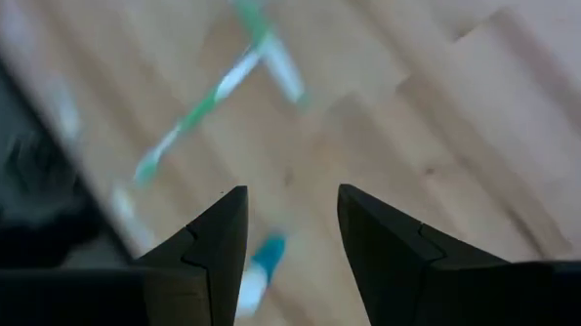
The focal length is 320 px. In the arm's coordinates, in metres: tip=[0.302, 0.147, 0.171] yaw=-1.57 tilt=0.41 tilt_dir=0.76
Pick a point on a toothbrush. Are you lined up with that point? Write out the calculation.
Toothbrush: pixel (232, 78)
Spot straight below the gripper: (339, 156)
Offset right in the image ~ -0.096 m
Offset up in the image ~ 0.069 m
Image right, in the arm's axes = (cos(yaw), sin(yaw)) = (cos(-1.57), sin(-1.57)) = (0.001, -1.000)
Image up, in the arm's axes = (-sin(yaw), cos(yaw)) = (1.000, 0.001)
Move = offset right * image right + offset up * image up = -0.096 * (0.001, -1.000) + 0.069 * (1.000, 0.001) = (0.069, 0.096) m
Target = tip + move = (0.302, 0.147) + (0.069, 0.096) = (0.371, 0.243) m
Distance to move = sqrt(0.069**2 + 0.096**2) = 0.118 m
Lined up (within 0.02 m)? 0.118 >= 0.02, so no
